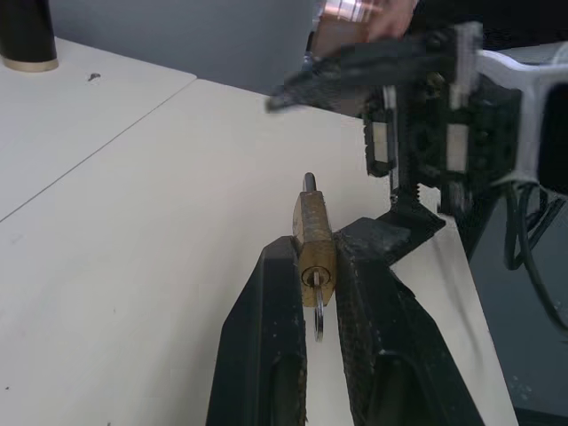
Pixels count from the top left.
what is distance of the key seen at (317, 282) to the camera
A) 5 cm B) 9 cm
B
The spot at pixel (158, 101) is how far from the camera?
A) 44 cm B) 23 cm
A
Taking the spot at pixel (264, 255) as the closer one, how much farther is the spot at pixel (448, 270)?
A) 11 cm B) 21 cm C) 85 cm D) 43 cm
B
From where the camera sits, does the brass padlock seen at (313, 238) lie nearer than the spot at pixel (393, 129)?
A) Yes B) No
A
Judge whether the spot at pixel (501, 81) lies more than 19 cm away from the camera.
A) Yes B) No
B
Could you estimate how far the spot at pixel (451, 184) is from the camera?
A) 14 cm B) 3 cm C) 7 cm
A
